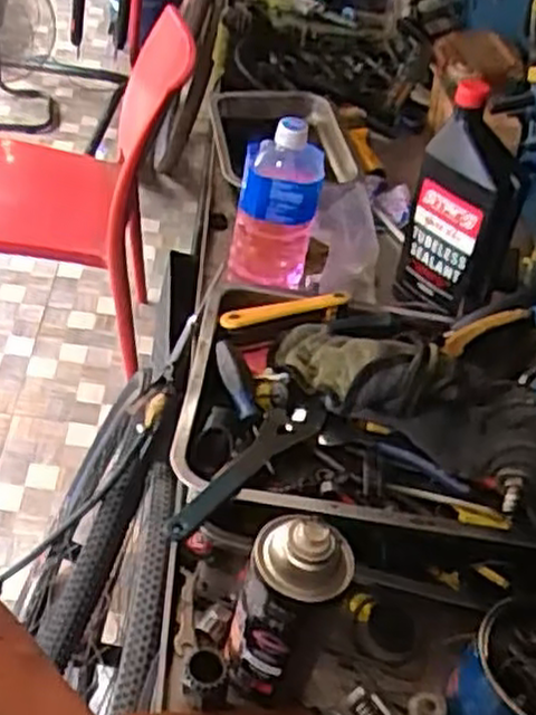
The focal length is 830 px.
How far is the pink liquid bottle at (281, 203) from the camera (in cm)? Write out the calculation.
Endpoints: (294, 116), (263, 285)
Physical size ≈ 18.2 cm
Size in pixels = √((294 − 263)² + (285 − 116)²) = 172 px
Distance = focal length × physical size / size in pixels = 830 × 18.2 / 172 = 87.8 cm
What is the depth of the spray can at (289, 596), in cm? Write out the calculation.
Endpoints: (317, 516), (251, 698)
Physical size ≈ 13.2 cm
Size in pixels = √((317 − 251)² + (698 − 516)²) = 194 px
Distance = focal length × physical size / size in pixels = 830 × 13.2 / 194 = 56.5 cm
